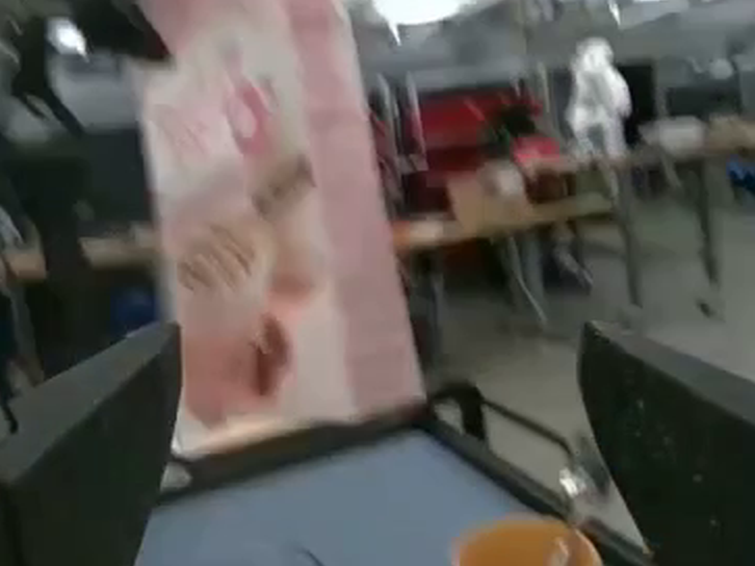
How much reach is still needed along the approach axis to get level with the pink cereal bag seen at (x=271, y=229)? roughly 24.4 cm
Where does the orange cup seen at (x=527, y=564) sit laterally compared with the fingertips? 11.4 cm right
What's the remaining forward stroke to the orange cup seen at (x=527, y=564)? roughly 20.2 cm
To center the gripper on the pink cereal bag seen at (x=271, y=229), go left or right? left
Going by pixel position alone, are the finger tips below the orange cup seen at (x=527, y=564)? no
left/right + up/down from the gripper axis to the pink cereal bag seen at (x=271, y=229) 3.5 cm left / 7.2 cm down
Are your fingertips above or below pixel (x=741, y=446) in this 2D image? above
